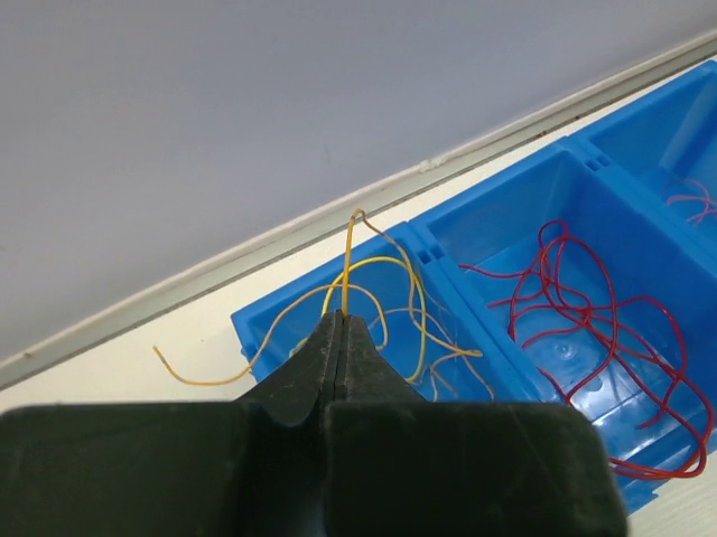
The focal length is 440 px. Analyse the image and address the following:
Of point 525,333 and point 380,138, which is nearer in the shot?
point 525,333

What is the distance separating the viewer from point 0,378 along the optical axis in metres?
0.472

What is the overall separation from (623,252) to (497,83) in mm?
238

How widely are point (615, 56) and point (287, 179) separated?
0.419m

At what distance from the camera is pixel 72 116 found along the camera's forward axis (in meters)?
0.317

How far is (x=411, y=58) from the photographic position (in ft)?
1.318

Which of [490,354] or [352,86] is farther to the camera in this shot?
[352,86]

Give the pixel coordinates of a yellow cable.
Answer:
(347,263)

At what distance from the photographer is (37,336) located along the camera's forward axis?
1.564ft

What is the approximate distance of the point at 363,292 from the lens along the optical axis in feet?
1.150

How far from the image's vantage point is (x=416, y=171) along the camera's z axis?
0.518 metres

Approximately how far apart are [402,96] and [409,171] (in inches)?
4.06

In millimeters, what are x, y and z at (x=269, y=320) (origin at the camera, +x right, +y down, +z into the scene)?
(-68, 34, 325)

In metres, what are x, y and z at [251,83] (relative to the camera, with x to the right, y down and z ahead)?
(-0.090, -0.157, 0.356)

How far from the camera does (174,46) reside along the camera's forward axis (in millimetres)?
309

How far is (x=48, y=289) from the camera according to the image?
434mm

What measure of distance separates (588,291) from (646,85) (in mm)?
309
